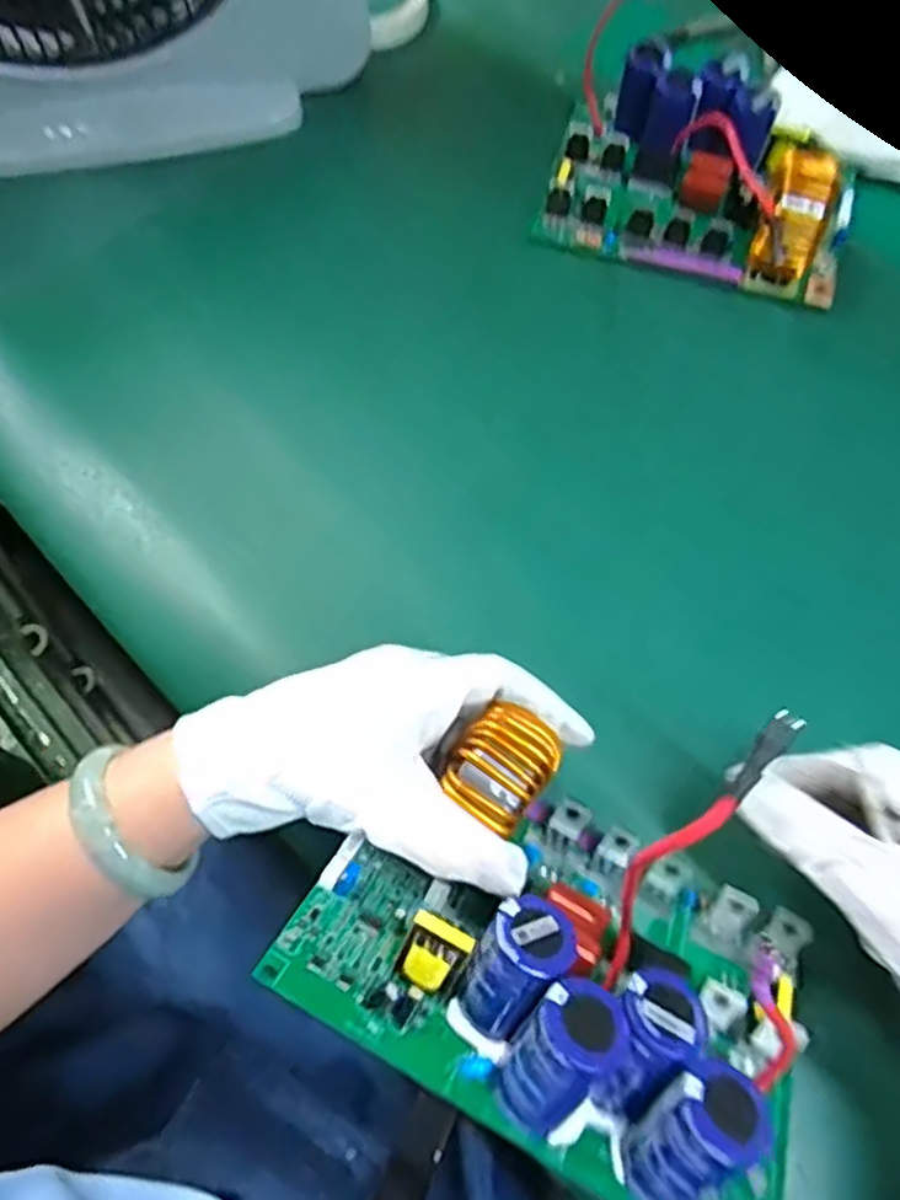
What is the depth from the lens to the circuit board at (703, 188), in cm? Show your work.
Opposite edges: (568, 121), (855, 190)
Actual span across the view ~ 19.0 cm
Span in the image = sqrt((855 - 568)**2 + (190 - 121)**2) = 295 px
Focal length ~ 820 px
Distance = focal length * actual span / span in the image = 820 * 19.0 / 295 = 52.8 cm
